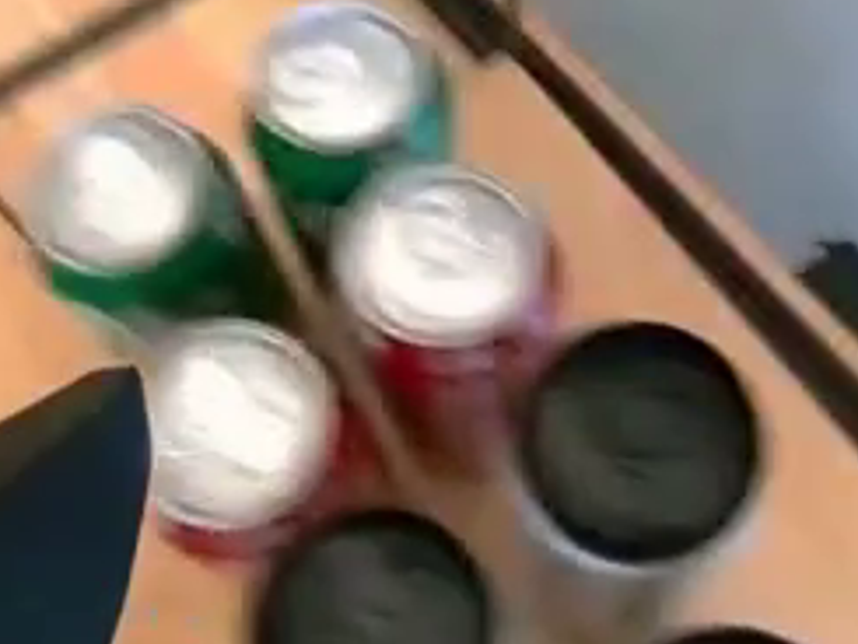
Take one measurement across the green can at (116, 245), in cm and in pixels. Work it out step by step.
Actual span ~ 6.0 cm
Endpoints: (46, 274), (244, 194)
Span in pixels = sqrt((244 - 46)**2 + (274 - 194)**2) = 214 px
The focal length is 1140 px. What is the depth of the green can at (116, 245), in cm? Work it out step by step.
Distance from the camera = focal length * actual span / span in pixels = 1140 * 6.0 / 214 = 32.0 cm
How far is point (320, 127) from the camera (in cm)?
32.7
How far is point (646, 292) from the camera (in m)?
0.428
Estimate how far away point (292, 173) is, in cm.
33.8
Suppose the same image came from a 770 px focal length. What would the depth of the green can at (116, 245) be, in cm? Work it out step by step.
Distance from the camera = focal length * actual span / span in pixels = 770 * 6.0 / 214 = 21.6 cm
